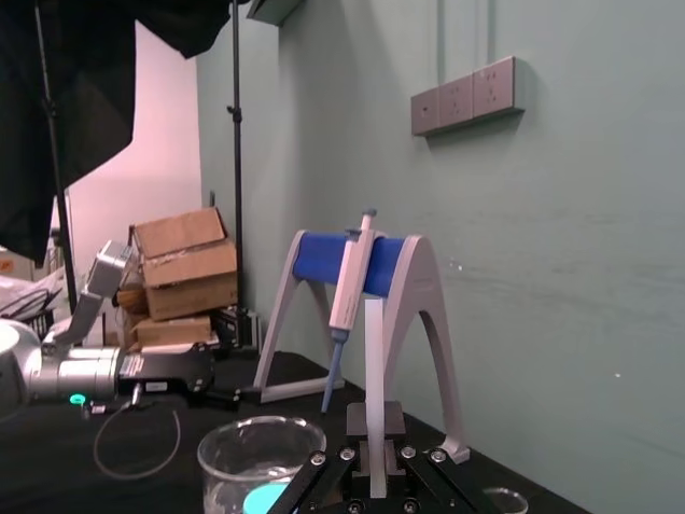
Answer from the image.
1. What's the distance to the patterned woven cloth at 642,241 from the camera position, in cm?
I can't answer that: there isn't a patterned woven cloth in the photo.
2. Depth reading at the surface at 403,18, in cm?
The surface at 403,18 sits about 99.7cm away.
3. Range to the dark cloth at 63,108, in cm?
Around 116.8cm.
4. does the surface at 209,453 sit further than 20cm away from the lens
yes
